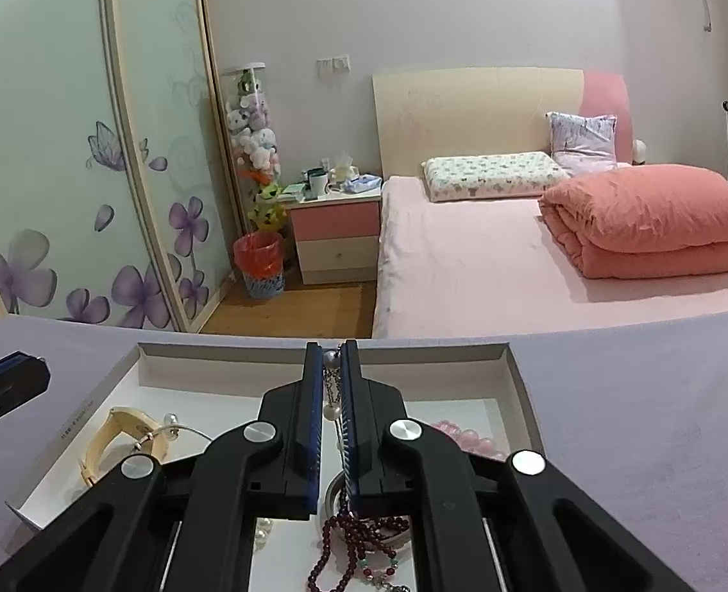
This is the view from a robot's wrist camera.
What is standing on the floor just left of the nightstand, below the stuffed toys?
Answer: A bin with a red liner
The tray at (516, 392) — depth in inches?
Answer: 10.2 inches
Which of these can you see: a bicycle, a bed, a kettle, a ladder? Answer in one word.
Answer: Bed
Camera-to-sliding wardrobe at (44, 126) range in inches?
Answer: 33.3 inches
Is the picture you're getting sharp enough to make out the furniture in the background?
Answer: Yes, reasonably sharp
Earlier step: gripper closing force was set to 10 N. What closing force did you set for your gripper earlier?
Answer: 10 N
